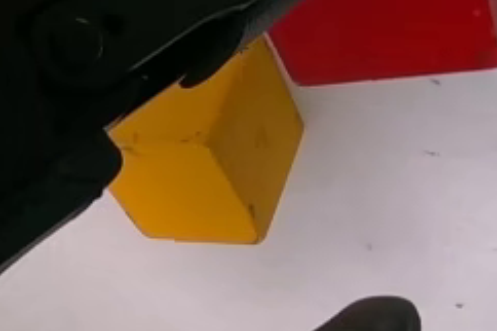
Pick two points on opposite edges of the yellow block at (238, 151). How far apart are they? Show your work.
True span ~ 6.5 cm
Endpoints: (128, 214), (301, 116)
Span in pixels = sqrt((301 - 128)**2 + (214 - 116)**2) = 199 px
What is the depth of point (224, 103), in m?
0.23
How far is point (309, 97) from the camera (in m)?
0.26
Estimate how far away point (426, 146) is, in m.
0.26
